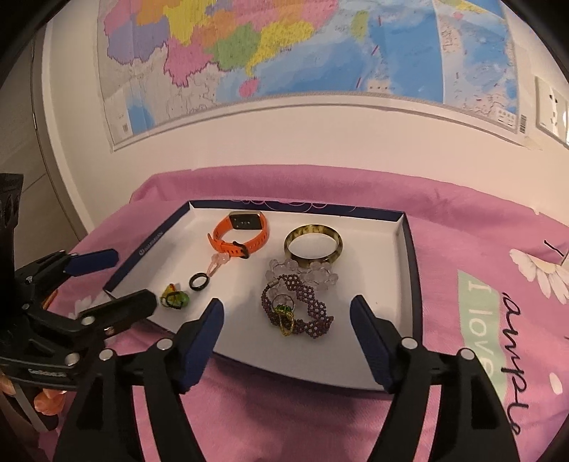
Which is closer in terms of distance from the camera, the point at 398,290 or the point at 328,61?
the point at 398,290

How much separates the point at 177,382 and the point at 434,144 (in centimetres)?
34.7

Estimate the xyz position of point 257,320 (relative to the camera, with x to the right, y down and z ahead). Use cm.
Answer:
(-2.4, 6.3, 17.5)

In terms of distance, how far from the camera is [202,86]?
0.282 metres

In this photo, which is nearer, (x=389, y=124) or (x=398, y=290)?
(x=398, y=290)

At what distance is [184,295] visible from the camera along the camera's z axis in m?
0.194

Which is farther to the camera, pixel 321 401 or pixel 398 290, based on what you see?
pixel 398 290

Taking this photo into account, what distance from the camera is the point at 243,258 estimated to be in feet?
0.769

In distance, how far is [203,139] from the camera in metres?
0.354

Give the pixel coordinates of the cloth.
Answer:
[512,355]

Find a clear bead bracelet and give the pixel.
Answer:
(313,272)

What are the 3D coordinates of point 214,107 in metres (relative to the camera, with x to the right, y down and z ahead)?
(-0.123, -0.238, 0.304)

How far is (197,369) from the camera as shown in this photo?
0.231 feet

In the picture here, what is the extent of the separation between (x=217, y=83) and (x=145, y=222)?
0.279 metres

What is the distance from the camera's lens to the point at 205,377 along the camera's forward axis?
138mm

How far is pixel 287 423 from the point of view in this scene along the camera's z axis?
0.356 ft

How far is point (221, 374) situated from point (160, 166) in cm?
48.5

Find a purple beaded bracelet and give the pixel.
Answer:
(302, 307)

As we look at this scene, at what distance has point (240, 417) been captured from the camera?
113 mm

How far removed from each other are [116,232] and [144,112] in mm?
279
